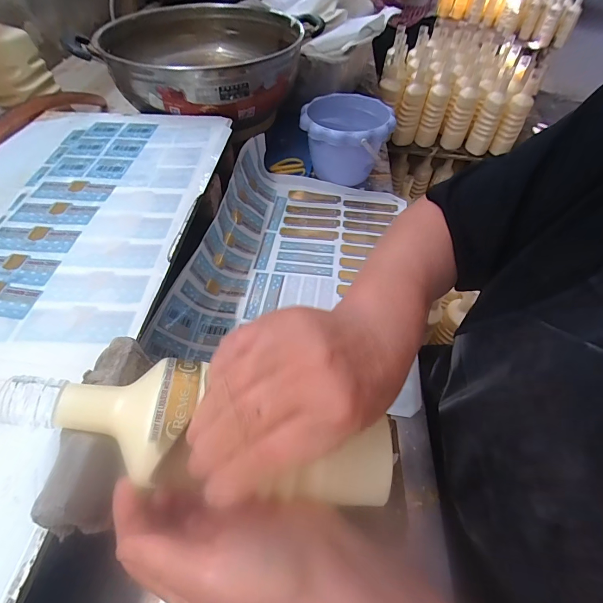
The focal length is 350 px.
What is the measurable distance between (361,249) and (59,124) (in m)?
0.49

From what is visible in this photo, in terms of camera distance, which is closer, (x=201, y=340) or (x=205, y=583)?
(x=205, y=583)

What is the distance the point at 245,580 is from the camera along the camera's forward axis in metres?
0.18

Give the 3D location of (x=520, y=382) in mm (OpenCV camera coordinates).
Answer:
(152, 56, 245)

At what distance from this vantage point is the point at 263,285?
0.50 meters

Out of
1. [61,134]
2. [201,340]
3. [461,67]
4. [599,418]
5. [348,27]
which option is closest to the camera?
[599,418]

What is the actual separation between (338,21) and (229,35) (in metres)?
0.24

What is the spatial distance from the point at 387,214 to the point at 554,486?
464mm

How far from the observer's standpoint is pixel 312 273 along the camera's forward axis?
1.678 ft

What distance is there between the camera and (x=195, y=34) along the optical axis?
0.67 meters

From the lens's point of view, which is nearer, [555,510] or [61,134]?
[555,510]

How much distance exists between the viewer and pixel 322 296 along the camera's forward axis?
485 mm

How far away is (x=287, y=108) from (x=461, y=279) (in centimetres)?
64.2

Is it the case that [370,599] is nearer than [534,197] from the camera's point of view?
Yes

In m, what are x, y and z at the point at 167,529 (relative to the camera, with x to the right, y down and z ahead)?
(-0.073, 0.124, 0.192)

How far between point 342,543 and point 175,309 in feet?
1.02

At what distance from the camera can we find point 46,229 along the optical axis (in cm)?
38.1

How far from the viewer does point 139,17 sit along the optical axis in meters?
0.63

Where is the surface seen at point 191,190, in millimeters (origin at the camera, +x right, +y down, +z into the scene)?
(-130, -131, 418)

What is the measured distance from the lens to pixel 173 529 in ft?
0.63

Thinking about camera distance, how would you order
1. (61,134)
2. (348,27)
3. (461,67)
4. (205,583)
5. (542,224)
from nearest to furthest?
(205,583) → (542,224) → (61,134) → (348,27) → (461,67)

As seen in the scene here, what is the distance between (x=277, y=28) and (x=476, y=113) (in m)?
0.88

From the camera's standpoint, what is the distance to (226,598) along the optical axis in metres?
0.17
